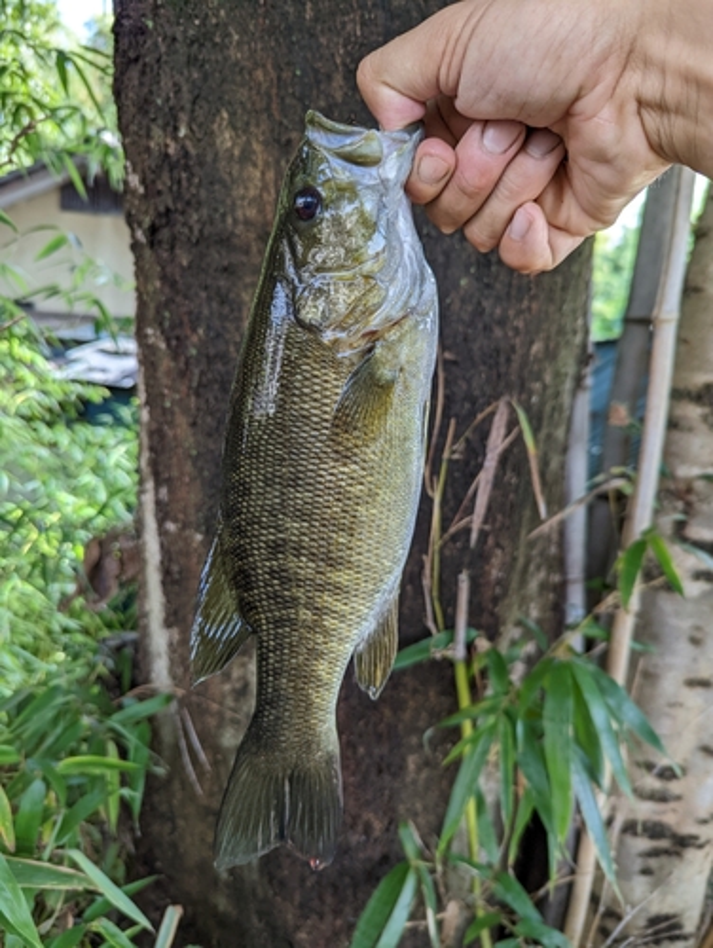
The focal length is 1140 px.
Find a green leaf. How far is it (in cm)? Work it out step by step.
Location: (560, 746)
Edges: (558, 662), (562, 840)
Apparent size = √((562 - 558)² + (840 - 662)²) = 178 px
Physical size ≈ 9.0 cm
Depth = focal length · physical size / apparent size = 1140 · 9.0 / 178 = 57.6 cm
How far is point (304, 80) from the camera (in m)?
0.562
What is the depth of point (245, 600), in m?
0.444
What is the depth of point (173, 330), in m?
0.612
